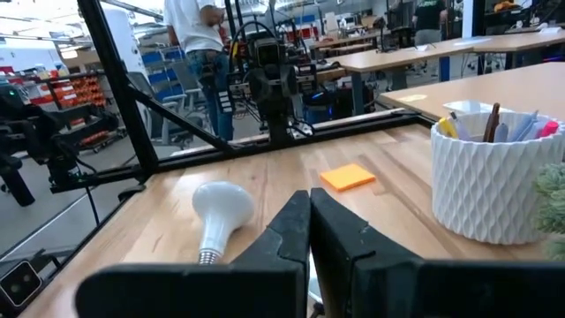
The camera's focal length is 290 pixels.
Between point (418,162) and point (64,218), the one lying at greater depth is point (64,218).
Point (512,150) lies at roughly 262 mm from the camera.
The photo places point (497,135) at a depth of 324 mm.
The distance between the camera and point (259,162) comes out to 689 mm.
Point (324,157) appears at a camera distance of 633 mm.
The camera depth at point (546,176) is 220 mm.
